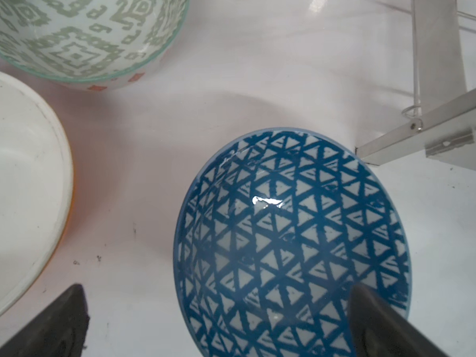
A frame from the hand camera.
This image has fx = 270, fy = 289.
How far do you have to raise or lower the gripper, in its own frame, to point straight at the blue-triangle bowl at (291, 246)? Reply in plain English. The up/down offset of the blue-triangle bowl at (291, 246) from the tool axis, in the gripper's frame, is 42 millimeters down.
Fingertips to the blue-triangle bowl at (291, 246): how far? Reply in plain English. The fingertips are 91 millimeters from the blue-triangle bowl at (291, 246).
